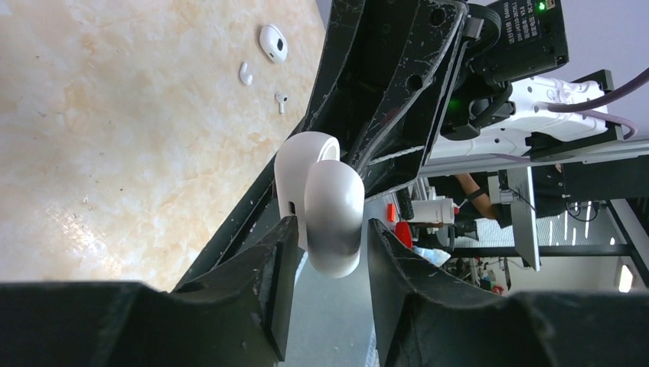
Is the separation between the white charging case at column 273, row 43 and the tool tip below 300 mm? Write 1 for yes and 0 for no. 0
